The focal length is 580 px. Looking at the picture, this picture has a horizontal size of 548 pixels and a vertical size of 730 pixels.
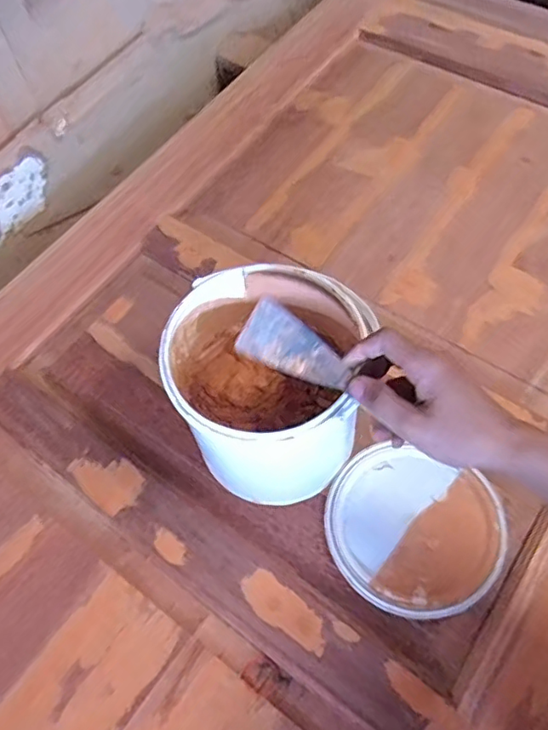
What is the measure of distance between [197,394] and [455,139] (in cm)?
58.7

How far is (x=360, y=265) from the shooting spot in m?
0.781

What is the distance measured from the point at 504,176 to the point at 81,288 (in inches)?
24.67

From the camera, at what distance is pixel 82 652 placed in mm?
568

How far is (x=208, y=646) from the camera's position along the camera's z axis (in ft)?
1.840

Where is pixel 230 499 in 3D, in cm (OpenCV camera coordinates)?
(-4.8, 14.9, 63.8)

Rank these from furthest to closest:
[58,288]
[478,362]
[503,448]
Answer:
1. [58,288]
2. [478,362]
3. [503,448]

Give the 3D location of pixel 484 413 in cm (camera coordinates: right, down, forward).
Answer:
(14.5, 3.4, 39.8)

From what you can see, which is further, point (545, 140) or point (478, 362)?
point (545, 140)

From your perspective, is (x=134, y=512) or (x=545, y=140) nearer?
(x=134, y=512)

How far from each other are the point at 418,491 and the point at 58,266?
1.816ft

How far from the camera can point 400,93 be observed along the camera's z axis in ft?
3.086

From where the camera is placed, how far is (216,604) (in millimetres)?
575

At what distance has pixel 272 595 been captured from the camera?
570 mm

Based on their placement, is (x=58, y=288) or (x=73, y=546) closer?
(x=73, y=546)

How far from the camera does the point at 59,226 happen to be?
1010mm

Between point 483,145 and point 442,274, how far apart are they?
268 mm

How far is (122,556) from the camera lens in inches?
23.90

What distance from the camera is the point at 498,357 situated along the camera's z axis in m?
0.688

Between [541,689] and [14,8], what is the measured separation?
103.4 centimetres

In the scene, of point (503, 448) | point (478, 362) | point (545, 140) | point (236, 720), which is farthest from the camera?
point (545, 140)

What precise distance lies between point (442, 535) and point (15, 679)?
443mm

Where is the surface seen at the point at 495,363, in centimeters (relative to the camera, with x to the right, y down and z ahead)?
(26.3, -0.2, 68.6)
